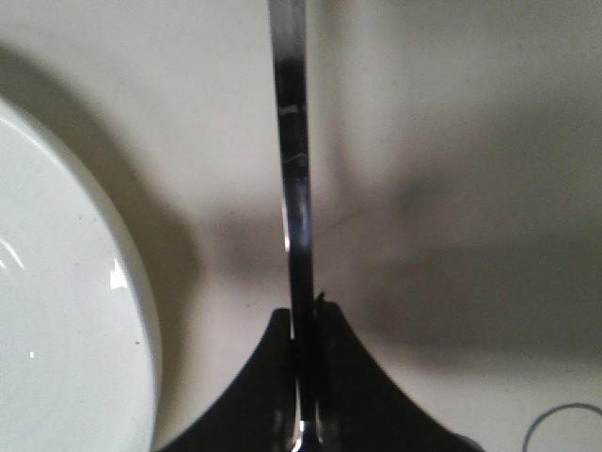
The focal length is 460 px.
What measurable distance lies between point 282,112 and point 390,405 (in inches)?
2.43

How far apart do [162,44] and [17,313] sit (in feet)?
0.345

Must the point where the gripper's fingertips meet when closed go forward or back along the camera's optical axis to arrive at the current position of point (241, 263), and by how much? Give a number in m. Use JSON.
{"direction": "forward", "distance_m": 0.022}

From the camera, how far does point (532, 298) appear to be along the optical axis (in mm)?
127

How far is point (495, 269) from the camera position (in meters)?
0.127

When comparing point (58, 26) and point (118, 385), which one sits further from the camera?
point (118, 385)

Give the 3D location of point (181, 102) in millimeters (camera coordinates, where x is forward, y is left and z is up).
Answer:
(132, 33, 32)

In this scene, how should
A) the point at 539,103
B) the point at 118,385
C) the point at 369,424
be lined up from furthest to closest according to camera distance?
the point at 118,385 → the point at 539,103 → the point at 369,424

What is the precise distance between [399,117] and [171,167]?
6.7 cm

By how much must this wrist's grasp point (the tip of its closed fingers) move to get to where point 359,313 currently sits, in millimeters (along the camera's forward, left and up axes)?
(21, -15, 3)

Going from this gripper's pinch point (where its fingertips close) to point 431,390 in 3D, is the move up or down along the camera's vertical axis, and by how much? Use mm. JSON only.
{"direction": "down", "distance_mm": 20}

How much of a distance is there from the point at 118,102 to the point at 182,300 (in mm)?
63

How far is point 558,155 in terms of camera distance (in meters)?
0.118

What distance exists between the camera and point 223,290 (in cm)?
14.2

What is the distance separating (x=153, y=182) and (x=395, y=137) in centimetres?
7.2

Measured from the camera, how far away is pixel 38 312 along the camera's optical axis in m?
0.159

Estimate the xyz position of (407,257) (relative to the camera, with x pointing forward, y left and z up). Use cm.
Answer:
(13.1, -3.1, -1.2)

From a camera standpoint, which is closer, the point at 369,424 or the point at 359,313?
the point at 369,424

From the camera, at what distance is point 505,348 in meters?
0.131

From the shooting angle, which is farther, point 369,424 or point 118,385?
point 118,385

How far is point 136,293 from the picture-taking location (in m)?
0.145

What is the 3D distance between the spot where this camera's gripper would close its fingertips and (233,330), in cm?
3.6

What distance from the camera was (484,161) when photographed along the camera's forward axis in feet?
0.401

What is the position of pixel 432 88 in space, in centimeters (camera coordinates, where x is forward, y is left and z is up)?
(12.2, -3.5, 3.3)

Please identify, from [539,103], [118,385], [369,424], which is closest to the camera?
[369,424]

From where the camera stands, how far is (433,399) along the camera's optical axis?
138 millimetres

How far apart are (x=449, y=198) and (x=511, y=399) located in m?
0.061
